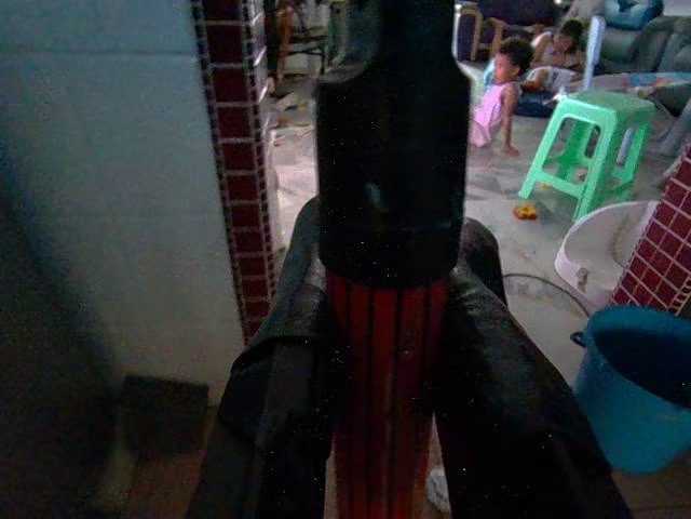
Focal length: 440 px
Distance of point <267, 252> from the lens (cm)? Answer in JSON.
Answer:
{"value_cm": 74.7}
Need the closer of point <674, 328> and point <549, 294> to the camera. Answer in JSON.
Answer:
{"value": "point <674, 328>"}
If I'm looking through this camera, how far away is point <103, 361> (cm)? Answer in JSON.
Answer:
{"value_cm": 89.9}
Judge whether point <387, 384> lies more than 10 centimeters away from the camera. Answer in JSON.
Answer:
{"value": false}
Find the distance between point <470, 287> and point <267, 252>. (in cm) Answer in JSON.
Answer:
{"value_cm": 69.3}
distance from camera to point <114, 351> (cm)? Answer in JSON.
Answer:
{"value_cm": 88.6}
dist point <387, 384> to point <114, 351> (cm)? Answer in JSON.
Answer:
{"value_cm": 96.2}
